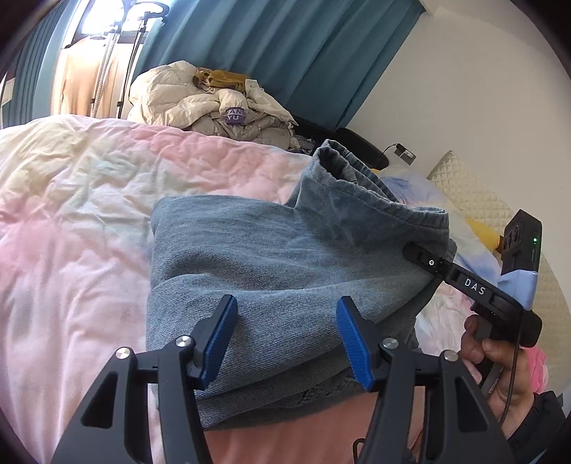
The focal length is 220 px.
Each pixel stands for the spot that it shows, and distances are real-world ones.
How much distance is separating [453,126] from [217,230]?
162.5cm

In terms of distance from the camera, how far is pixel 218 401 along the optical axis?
0.100 metres

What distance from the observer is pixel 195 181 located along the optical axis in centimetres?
34.3

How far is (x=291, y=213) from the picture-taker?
0.712ft

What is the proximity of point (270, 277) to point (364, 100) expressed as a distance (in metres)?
2.054

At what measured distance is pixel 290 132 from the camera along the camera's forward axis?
1143 mm

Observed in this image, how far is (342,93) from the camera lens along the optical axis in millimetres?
1476

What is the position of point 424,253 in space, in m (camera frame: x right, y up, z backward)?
(0.136, -0.010, -0.184)

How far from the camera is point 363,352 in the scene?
0.243 feet

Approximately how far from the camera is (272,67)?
1.117 metres

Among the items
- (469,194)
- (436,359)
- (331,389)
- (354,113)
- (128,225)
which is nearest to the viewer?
(436,359)

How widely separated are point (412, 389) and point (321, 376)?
99 mm

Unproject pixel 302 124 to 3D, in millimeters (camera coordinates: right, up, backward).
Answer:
(133, 936, -1533)

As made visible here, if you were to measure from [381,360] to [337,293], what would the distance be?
86 millimetres

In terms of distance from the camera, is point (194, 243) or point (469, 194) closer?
point (194, 243)

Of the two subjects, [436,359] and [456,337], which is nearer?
[436,359]

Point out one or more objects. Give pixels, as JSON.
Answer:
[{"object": "pastel bedspread", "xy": [79, 200]}, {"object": "quilted headboard", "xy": [475, 200]}, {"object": "yellow toy", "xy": [482, 228]}]
